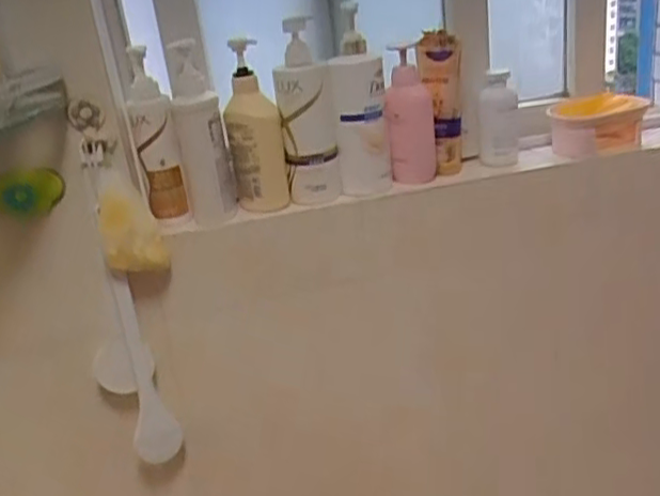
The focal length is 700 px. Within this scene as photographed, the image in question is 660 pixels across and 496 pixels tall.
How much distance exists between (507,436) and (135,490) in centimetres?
75.4

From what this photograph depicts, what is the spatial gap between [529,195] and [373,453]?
61.9 cm

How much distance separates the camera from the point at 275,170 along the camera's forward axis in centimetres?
89.9

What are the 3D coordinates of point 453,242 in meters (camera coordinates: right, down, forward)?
(0.198, -0.009, 1.119)

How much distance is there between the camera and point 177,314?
3.245 ft

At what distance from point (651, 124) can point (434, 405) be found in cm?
66.0

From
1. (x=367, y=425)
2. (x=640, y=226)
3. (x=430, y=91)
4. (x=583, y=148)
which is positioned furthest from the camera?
(x=367, y=425)

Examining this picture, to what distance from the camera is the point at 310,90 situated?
0.797 meters

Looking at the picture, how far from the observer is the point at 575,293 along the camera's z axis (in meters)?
1.253

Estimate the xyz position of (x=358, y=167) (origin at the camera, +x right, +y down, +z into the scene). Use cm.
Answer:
(3.7, -10.5, 90.7)

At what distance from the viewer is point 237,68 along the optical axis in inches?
33.50

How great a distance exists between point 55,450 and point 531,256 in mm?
792

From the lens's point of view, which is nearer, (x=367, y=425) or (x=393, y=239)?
(x=393, y=239)

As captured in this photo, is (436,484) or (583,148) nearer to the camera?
(583,148)

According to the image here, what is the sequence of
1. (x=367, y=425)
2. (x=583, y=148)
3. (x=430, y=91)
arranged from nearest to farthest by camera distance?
(x=430, y=91), (x=583, y=148), (x=367, y=425)

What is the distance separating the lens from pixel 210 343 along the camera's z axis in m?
1.044

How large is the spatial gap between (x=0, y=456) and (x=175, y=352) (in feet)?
0.900

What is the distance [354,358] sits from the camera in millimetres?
1202

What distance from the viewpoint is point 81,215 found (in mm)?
844

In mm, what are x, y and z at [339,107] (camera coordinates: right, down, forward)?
(11, -166, 824)

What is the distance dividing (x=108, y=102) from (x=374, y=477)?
0.915m

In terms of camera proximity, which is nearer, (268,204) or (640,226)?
(268,204)

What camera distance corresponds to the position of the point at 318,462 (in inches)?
51.00
